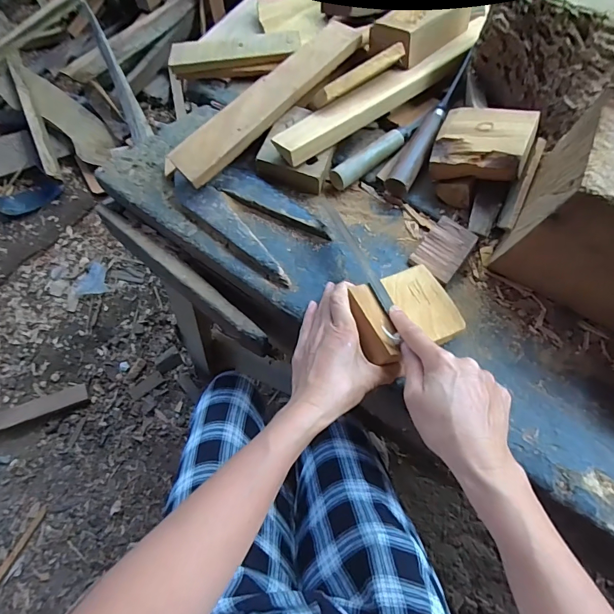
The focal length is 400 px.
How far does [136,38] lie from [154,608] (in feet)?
5.146

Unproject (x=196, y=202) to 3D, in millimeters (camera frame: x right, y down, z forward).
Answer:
(-143, -135, 519)

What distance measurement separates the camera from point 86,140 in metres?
1.271

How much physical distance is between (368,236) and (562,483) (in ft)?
1.100

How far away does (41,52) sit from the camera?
149.3 centimetres

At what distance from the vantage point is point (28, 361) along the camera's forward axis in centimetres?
110.0

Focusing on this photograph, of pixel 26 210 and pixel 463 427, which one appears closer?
pixel 463 427

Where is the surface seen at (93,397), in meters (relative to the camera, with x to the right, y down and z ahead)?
(-0.578, 0.244, 1.084)

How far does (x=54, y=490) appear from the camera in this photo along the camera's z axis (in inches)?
39.53

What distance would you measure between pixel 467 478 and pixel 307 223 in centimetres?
33.2

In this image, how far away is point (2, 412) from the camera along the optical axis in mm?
1050

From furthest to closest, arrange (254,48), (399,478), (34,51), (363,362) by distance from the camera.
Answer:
(34,51) → (399,478) → (254,48) → (363,362)

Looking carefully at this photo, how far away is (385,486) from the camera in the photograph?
0.511 m

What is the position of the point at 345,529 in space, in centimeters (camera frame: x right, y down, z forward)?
(4.4, 25.7, 46.3)

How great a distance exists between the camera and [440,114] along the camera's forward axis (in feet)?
1.771

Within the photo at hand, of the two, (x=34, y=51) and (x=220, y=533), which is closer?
(x=220, y=533)

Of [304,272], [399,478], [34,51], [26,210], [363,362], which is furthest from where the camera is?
[34,51]

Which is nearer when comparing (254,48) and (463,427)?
(463,427)

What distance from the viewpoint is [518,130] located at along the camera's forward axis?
46.2 centimetres

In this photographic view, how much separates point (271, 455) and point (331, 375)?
9.0 centimetres

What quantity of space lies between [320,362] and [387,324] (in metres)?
0.082

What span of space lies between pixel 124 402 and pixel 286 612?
859mm

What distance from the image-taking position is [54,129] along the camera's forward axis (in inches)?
50.20
